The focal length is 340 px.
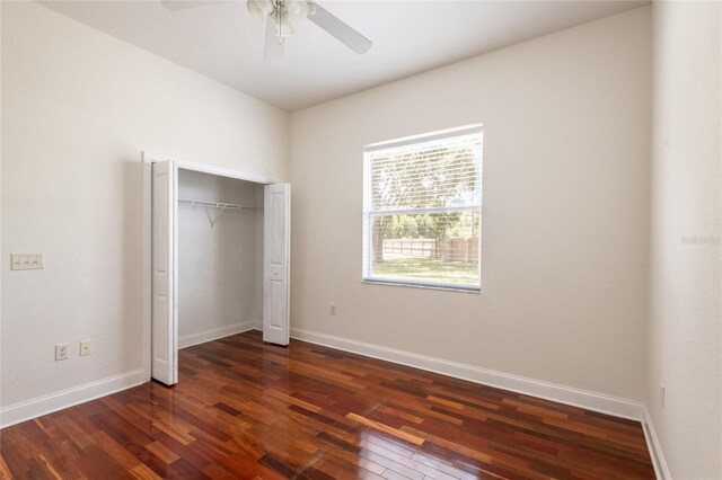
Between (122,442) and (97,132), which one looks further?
(97,132)

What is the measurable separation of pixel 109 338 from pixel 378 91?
3528 mm

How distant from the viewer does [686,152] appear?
5.08 ft

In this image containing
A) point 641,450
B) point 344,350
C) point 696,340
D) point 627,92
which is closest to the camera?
point 696,340

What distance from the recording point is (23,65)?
95.3 inches

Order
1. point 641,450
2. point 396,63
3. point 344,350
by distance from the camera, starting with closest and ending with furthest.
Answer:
point 641,450, point 396,63, point 344,350

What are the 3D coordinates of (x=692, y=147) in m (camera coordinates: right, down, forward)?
(1.42, -0.40, 1.46)

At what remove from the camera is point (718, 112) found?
3.76 feet

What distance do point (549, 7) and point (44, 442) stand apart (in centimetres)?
453

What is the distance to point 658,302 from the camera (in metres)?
2.10

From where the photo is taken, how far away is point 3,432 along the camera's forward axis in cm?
226

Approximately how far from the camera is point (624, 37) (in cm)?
250

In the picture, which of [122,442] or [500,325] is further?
[500,325]

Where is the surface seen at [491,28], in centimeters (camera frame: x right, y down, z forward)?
(104, -169, 272)

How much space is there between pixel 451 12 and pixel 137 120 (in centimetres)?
281

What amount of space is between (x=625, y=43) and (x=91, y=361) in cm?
482

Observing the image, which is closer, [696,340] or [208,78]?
[696,340]

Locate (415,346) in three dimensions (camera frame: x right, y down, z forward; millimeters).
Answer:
(561, 1094, 3490)

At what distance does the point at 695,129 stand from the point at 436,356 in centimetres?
261

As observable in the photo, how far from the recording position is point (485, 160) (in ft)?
10.2

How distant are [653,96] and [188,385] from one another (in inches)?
167

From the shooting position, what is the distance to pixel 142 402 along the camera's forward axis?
8.86 ft

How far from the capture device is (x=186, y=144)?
3443mm
